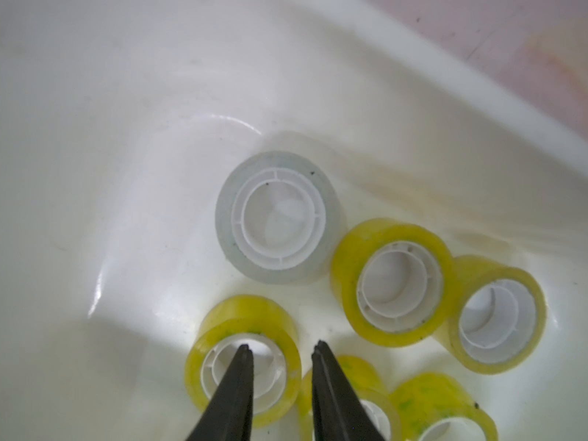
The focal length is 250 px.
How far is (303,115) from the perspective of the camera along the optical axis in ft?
0.352

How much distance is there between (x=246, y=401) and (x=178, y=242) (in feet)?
0.217

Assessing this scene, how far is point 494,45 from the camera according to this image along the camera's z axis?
0.378ft

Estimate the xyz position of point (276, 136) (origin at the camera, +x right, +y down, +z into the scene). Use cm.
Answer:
(-0.8, -3.4, 10.7)

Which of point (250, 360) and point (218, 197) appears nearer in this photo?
point (250, 360)

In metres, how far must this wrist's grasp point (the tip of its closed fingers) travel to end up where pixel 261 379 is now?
0.026

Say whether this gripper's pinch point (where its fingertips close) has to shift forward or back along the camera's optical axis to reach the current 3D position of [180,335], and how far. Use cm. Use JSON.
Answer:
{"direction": "forward", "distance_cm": 2.2}

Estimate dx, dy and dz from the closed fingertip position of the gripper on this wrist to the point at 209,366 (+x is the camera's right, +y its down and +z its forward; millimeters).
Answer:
(-31, 8, 7)

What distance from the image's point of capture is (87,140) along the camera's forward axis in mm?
98

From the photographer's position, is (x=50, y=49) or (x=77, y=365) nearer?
(x=50, y=49)

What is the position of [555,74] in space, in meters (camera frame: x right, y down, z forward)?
(0.122, -0.064, 0.121)

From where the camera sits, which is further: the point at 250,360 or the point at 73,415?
the point at 73,415

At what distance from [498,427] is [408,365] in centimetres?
6.9

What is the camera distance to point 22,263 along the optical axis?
0.336ft

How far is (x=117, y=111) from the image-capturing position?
0.321 ft

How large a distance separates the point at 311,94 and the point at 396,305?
99 millimetres

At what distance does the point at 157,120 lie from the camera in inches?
3.90

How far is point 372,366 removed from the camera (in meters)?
0.131

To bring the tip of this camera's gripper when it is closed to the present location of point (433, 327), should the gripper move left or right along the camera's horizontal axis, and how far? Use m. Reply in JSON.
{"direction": "right", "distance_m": 0.064}

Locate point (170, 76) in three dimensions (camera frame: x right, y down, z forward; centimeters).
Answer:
(-5.1, -5.5, 9.7)

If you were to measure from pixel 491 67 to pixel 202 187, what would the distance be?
0.140 m

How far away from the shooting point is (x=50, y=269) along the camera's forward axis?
10.4cm

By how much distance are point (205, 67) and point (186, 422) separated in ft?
0.517

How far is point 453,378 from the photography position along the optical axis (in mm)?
139

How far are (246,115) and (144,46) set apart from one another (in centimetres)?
4.7
